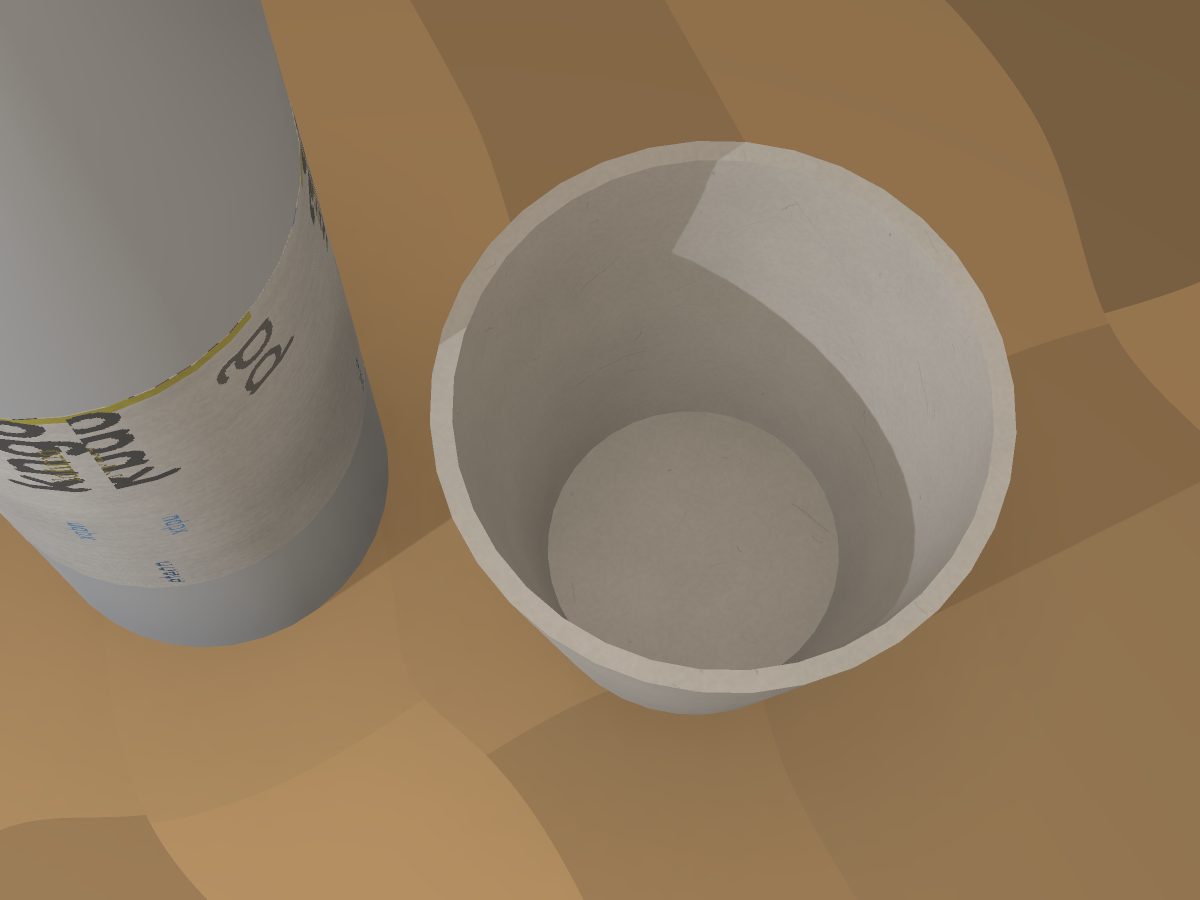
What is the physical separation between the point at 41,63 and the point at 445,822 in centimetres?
17.4

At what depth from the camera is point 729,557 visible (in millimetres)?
333

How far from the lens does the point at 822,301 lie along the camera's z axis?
0.984 ft

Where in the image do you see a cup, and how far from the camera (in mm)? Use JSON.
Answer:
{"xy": [722, 421], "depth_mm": 341}

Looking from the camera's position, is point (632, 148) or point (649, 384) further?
point (632, 148)

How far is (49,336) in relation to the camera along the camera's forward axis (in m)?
0.202

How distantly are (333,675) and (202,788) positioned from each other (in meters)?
0.028

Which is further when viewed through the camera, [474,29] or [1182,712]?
[474,29]

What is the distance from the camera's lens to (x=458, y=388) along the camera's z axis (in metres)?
0.269

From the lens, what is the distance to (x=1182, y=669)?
33.2cm

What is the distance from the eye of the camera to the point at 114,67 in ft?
0.608

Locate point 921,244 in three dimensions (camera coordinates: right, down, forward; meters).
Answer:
(0.044, -0.028, 0.273)

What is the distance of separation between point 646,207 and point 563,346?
3.0 cm

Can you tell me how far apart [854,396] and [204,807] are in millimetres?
125

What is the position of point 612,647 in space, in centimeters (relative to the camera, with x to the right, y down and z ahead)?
(0.2, 2.5, 25.5)

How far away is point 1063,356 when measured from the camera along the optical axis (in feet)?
1.146

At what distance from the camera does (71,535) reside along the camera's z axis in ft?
0.882

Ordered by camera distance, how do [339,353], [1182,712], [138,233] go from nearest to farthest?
[138,233]
[339,353]
[1182,712]
